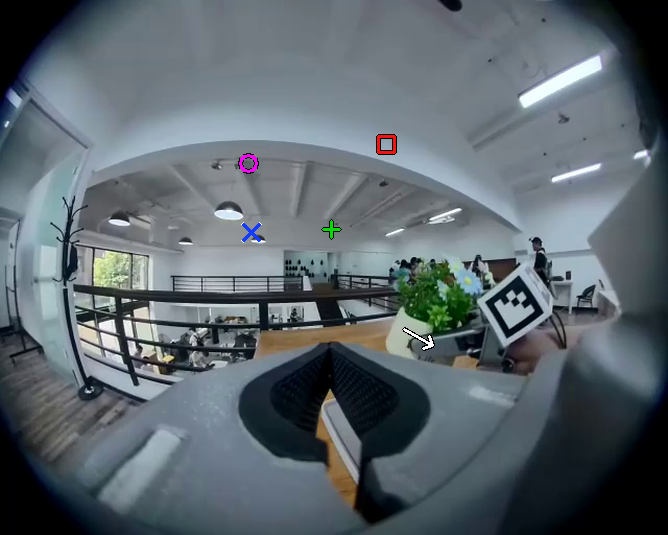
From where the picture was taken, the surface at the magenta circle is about 320 centimeters away.
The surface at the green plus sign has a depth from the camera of 729 centimeters.
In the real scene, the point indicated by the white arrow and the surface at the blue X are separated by 719 centimeters, point to point.
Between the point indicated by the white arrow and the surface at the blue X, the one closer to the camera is the point indicated by the white arrow.
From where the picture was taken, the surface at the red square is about 138 centimeters away.
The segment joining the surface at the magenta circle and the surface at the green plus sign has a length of 462 centimeters.
